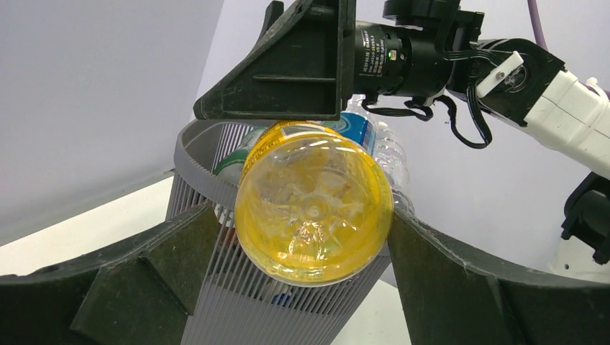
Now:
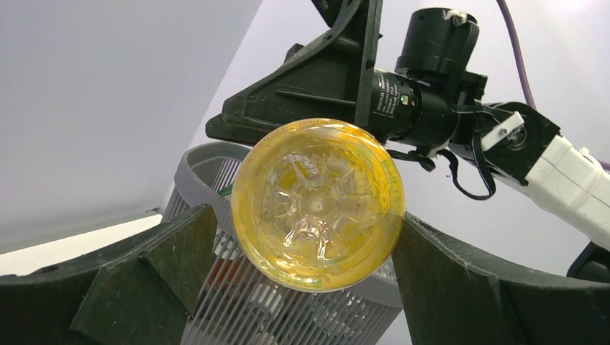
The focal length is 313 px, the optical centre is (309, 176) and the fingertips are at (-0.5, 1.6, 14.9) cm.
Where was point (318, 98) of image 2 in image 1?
[296, 80]
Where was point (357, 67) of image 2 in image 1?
[334, 37]
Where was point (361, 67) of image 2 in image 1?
[338, 39]
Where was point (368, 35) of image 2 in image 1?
[342, 1]
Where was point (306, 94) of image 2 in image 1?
[284, 76]
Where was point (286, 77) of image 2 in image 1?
[261, 61]
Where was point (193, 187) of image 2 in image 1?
[191, 169]
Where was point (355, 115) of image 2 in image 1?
[336, 91]
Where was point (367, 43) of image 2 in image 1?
[342, 10]
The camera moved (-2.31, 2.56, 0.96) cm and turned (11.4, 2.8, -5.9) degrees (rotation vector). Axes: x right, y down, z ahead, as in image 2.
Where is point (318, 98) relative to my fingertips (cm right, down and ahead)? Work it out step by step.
Same point in image 1: (296, 80)
Lens distortion: small
Without the rotation = (296, 80) rotated by (-11.4, -2.8, 5.9) degrees = (288, 143)
Shift in y = 143 - 98 = 45 px
Pixels from centre = 143 - 176 = -33 px
Depth = (focal length * move down - pixels from centre * move ahead) / shift = (313 * 2.56 - (-33) * 0.96) / 45 = (801.28 - (-31.68)) / 45 = 832.96 / 45 = 18.5 cm
Right of the camera = (x - centre x) * depth / focal length = (318 - 309) * 18.5 / 313 = 0.5 cm
Down from the camera = (y - centre y) * depth / focal length = (98 - 176) * 18.5 / 313 = -4.6 cm
From the fingertips = (right, down, depth) - fingertips = (0.5, -4.6, 18.5) - (-0.5, 1.6, 14.9) = (1.0, -6.2, 3.6) cm
Is that point where the fingertips would close? no
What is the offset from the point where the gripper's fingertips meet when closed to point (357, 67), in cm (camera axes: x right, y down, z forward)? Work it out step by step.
Same point in image 1: (334, 37)
Lens distortion: small
Without the rotation = (334, 37) rotated by (-11.4, -2.8, 5.9) degrees = (328, 109)
Shift in y = 109 - 67 = 42 px
Pixels from centre = 109 - 176 = -67 px
Depth = (focal length * move down - pixels from centre * move ahead) / shift = (313 * 2.56 - (-67) * 0.96) / 42 = (801.28 - (-64.32)) / 42 = 865.6 / 42 = 20.6 cm
Right of the camera = (x - centre x) * depth / focal length = (357 - 309) * 20.6 / 313 = 3.2 cm
Down from the camera = (y - centre y) * depth / focal length = (67 - 176) * 20.6 / 313 = -7.2 cm
From the fingertips = (right, down, depth) - fingertips = (3.2, -7.2, 20.6) - (-0.5, 1.6, 14.9) = (3.7, -8.8, 5.7) cm
Is that point where the fingertips would close? no
